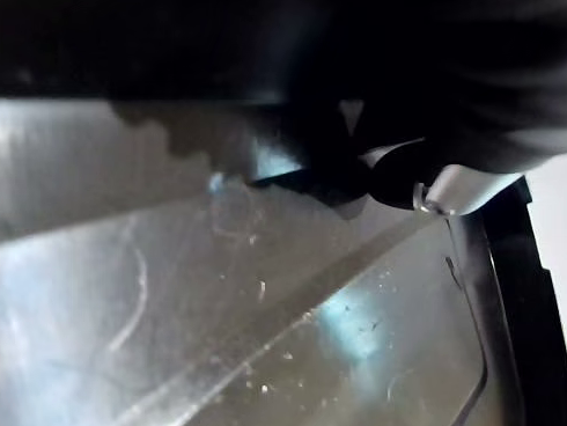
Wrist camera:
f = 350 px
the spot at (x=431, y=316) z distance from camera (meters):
0.130
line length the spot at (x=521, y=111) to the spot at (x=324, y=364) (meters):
0.072
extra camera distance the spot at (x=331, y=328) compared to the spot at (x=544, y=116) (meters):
0.031
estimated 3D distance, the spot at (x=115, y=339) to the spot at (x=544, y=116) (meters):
0.085
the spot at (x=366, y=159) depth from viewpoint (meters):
0.109
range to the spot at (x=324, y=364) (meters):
0.091
